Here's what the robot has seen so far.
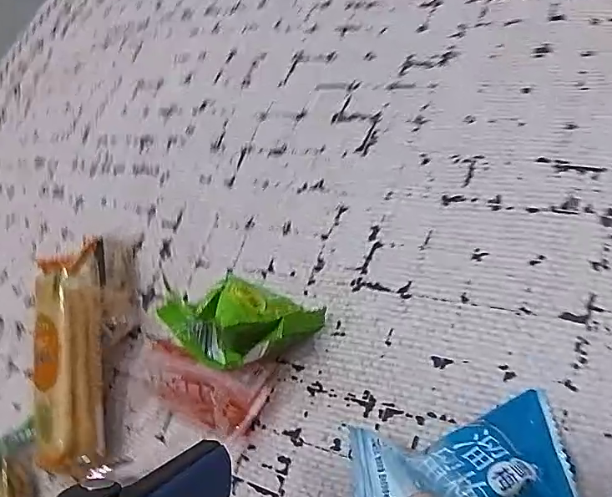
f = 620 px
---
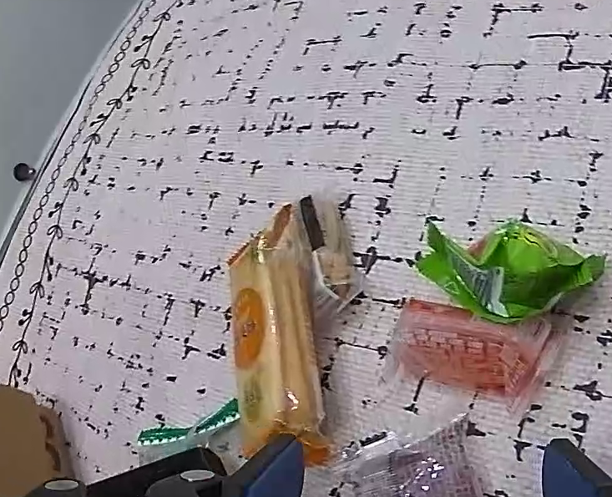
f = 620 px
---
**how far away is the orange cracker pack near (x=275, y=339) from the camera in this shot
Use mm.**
231 millimetres

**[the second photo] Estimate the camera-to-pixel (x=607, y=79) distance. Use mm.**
229 millimetres

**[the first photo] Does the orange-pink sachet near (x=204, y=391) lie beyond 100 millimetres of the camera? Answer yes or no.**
yes

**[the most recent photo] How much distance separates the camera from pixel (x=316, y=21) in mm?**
350 millimetres

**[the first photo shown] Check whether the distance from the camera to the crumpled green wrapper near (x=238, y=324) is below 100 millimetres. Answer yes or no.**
no

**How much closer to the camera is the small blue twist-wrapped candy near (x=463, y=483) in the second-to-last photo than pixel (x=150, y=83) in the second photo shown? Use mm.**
287 millimetres

